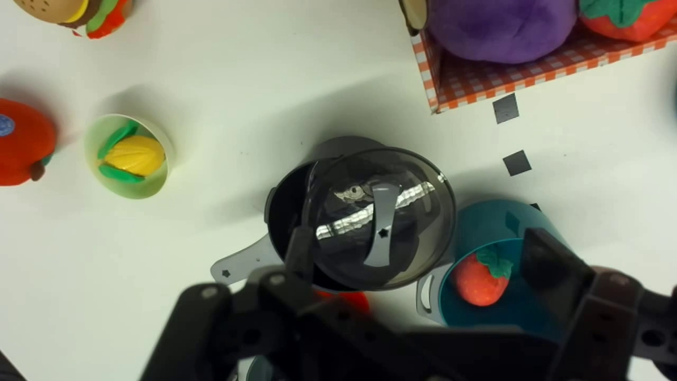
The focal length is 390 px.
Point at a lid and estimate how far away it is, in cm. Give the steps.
Location: (410, 228)
Opposite edges: (363, 151), (399, 286)
Apparent size = sqrt((399 - 363)^2 + (286 - 151)^2) = 140 px
Physical size: about 10.4 cm
Distance from the camera = focal length * physical size / apparent size = 390 * 10.4 / 140 = 29.0 cm
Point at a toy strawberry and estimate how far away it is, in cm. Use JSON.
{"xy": [478, 283], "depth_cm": 33.3}
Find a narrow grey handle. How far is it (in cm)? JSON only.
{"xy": [383, 228], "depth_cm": 26.7}
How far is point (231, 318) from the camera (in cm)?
10.8
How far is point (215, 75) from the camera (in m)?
0.343
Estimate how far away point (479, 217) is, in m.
0.326
